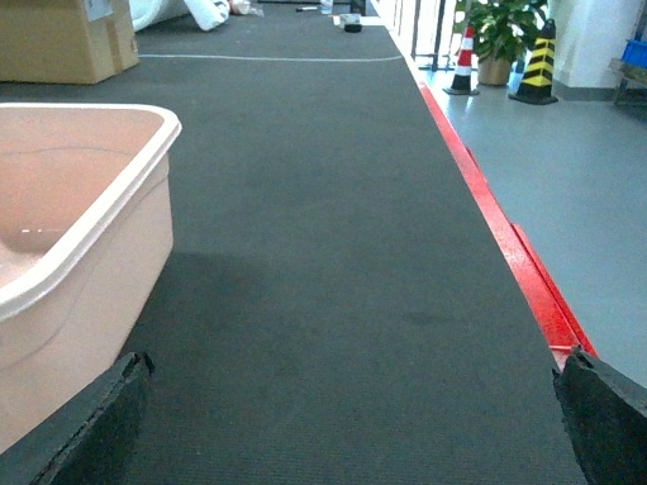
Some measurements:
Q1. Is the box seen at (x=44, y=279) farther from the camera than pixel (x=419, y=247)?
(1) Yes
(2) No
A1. 2

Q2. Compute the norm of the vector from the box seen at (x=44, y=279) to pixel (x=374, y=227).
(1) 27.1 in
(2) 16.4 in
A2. 2

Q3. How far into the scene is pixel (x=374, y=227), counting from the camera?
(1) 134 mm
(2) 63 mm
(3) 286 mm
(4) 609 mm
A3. 4

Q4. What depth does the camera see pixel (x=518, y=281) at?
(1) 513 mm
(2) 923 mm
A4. 1

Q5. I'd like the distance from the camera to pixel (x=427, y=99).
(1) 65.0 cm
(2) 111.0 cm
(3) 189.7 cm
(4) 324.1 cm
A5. 2

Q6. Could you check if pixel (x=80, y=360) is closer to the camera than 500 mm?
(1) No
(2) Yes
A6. 2

